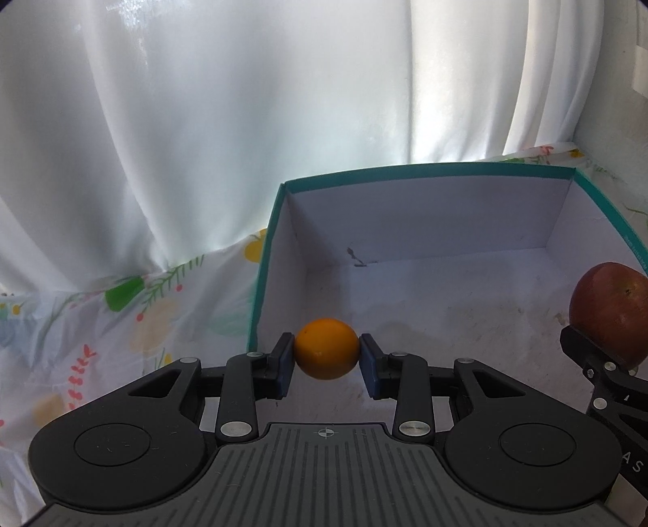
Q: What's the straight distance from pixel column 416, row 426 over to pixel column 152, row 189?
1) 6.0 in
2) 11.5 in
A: 2
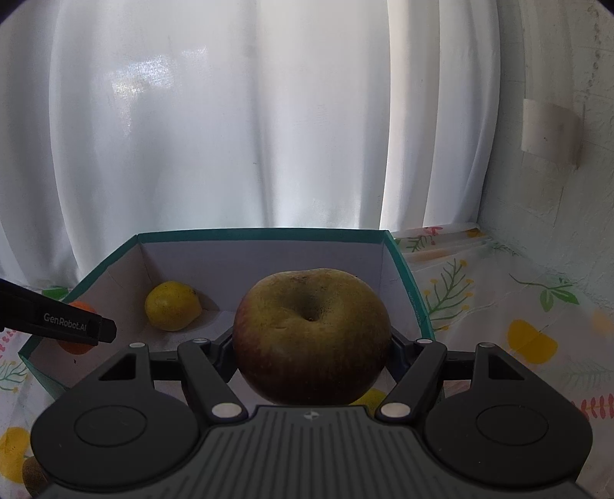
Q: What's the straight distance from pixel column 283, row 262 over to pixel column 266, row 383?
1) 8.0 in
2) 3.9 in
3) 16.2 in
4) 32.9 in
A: 1
